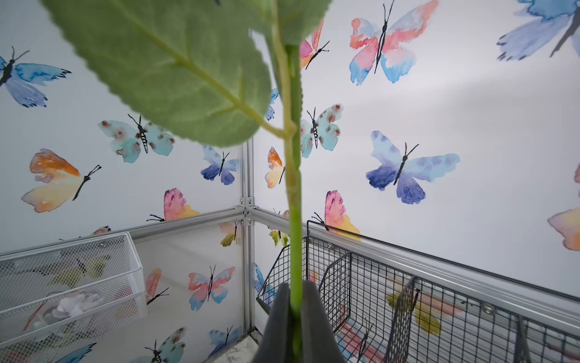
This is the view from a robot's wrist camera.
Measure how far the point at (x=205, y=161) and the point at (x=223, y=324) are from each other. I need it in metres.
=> 0.496 m.
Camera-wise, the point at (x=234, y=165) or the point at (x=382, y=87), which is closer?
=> The point at (x=382, y=87).
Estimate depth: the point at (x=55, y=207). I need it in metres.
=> 0.402 m.
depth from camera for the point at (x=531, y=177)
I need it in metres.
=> 0.249 m.
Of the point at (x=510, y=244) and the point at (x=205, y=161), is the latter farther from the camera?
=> Yep.
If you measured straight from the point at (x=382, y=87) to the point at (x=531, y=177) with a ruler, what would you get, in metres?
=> 0.231 m.
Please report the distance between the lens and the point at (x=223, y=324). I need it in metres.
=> 0.662 m.
